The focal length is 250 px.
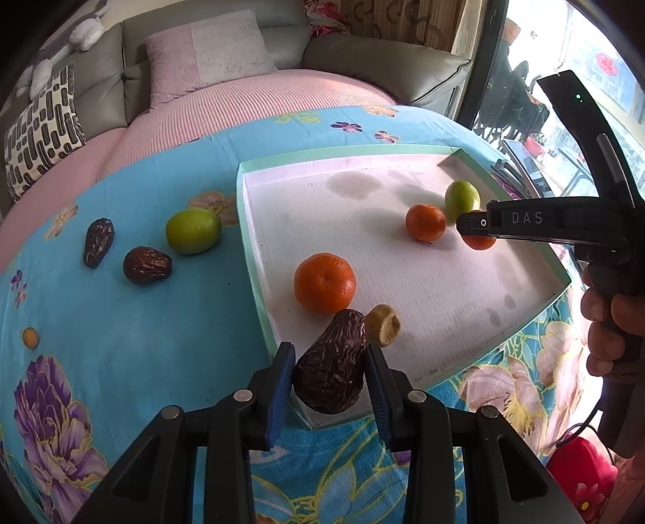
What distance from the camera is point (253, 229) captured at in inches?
7.99

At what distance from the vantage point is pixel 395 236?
0.688 ft

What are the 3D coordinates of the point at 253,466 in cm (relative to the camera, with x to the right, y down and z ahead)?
(-4.3, 10.8, 11.3)

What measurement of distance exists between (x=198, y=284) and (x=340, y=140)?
0.267 metres

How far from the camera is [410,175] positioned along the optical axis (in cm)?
26.5

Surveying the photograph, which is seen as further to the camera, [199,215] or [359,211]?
[359,211]

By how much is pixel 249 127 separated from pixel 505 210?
0.372 meters

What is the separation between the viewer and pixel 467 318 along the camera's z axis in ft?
0.569

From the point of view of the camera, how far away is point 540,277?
0.666ft

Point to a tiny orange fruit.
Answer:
(30, 336)

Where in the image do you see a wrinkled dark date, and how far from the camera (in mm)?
(332, 362), 105 mm

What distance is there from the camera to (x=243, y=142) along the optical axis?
29.3 centimetres

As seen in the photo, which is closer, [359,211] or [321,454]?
[321,454]

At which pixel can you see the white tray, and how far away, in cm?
[403, 155], 26.3 cm

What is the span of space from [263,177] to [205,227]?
87mm

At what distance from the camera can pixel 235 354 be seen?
150 mm

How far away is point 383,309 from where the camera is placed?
14.9cm

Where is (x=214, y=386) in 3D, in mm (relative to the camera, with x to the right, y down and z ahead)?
(-72, 65, 137)

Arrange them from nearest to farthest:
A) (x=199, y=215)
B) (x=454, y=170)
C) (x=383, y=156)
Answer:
1. (x=199, y=215)
2. (x=383, y=156)
3. (x=454, y=170)

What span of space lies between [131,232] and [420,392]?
291 millimetres

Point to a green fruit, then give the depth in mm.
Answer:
(193, 230), 175 mm
